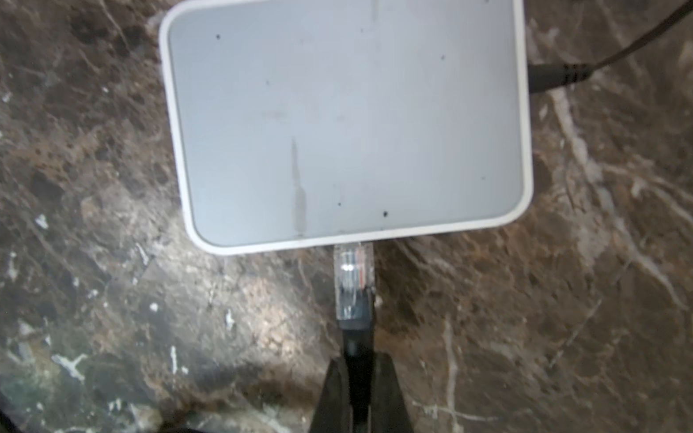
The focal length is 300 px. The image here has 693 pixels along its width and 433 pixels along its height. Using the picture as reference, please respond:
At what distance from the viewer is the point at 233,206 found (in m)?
0.096

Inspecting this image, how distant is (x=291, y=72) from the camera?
91 mm

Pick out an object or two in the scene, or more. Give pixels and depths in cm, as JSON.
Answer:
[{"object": "plug", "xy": [353, 279], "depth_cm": 9.2}, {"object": "white switch", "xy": [345, 110], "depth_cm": 8.9}]

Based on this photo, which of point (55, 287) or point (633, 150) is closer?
point (633, 150)

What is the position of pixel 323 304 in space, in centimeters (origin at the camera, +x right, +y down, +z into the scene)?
(-0.8, 3.1, 11.5)

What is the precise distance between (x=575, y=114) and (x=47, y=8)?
192 millimetres

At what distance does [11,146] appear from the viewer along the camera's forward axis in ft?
0.380

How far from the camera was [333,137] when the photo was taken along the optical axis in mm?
90

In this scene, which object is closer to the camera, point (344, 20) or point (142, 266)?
point (344, 20)

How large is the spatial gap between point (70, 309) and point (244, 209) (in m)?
0.086

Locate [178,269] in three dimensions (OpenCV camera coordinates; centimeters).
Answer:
(-6.3, 1.8, 11.7)

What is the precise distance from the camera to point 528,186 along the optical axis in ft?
0.301

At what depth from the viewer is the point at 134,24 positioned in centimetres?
10.7

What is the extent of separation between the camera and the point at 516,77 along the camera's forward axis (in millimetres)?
83

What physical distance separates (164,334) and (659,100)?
199mm

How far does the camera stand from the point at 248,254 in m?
0.114

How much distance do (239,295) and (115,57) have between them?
0.093 m
